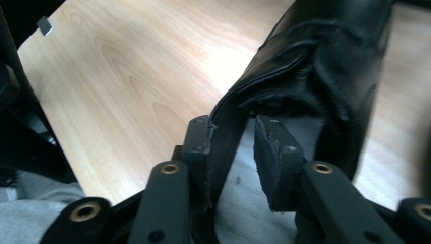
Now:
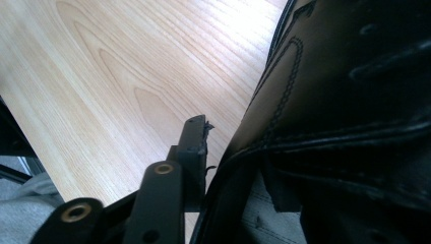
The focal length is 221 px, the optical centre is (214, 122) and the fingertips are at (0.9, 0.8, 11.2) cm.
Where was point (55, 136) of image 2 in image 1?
[84, 139]
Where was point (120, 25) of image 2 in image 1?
[147, 62]
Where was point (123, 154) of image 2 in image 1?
[139, 150]
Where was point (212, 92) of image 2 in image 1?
[210, 105]
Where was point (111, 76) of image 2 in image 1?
[136, 95]
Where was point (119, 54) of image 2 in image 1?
[144, 80]
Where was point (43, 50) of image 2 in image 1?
[85, 77]
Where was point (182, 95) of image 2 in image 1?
[189, 107]
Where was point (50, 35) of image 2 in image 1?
[93, 67]
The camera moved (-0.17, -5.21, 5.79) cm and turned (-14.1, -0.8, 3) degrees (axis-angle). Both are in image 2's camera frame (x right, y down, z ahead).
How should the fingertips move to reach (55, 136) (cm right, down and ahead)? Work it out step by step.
Same point in image 1: (84, 139)
Lens distortion: small
Without the rotation = (84, 139) rotated by (14.1, 0.8, -3) degrees = (87, 91)
Shift in y = 91 - 136 = -45 px
Pixels from centre = 91 - 122 = -31 px
Depth = (focal length · move down - pixels from centre · move ahead) / shift = (221 · (-5.21) - (-31) · 5.79) / (-45) = (-1151.41 - (-179.49)) / (-45) = -971.92 / (-45) = 21.6 cm
Right of the camera ≈ -15.7 cm
Down from the camera ≈ 1.4 cm
From the fingertips = (right, down, depth) - fingertips = (-15.7, 1.4, 21.6) - (0.9, 0.8, 11.2) = (-16.6, 0.6, 10.4) cm
Would the fingertips close on that exact spot? no
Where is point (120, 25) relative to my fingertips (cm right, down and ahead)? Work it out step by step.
Same point in image 1: (147, 62)
Lens distortion: small
Without the rotation = (147, 62) rotated by (14.1, 0.8, -3) degrees = (139, 3)
Shift in y = 3 - 25 = -22 px
Pixels from centre = 3 - 122 = -119 px
Depth = (focal length · move down - pixels from centre · move ahead) / shift = (221 · (-5.21) - (-119) · 5.79) / (-22) = (-1151.41 - (-689.01)) / (-22) = -462.4 / (-22) = 21.0 cm
Right of the camera = (x - centre x) · depth / focal length = (120 - 214) · 21.0 / 221 = -8.9 cm
Down from the camera = (y - centre y) · depth / focal length = (25 - 122) · 21.0 / 221 = -9.2 cm
From the fingertips = (right, down, depth) - fingertips = (-8.9, -9.2, 21.0) - (0.9, 0.8, 11.2) = (-9.8, -10.0, 9.8) cm
Would the fingertips close on that exact spot? no
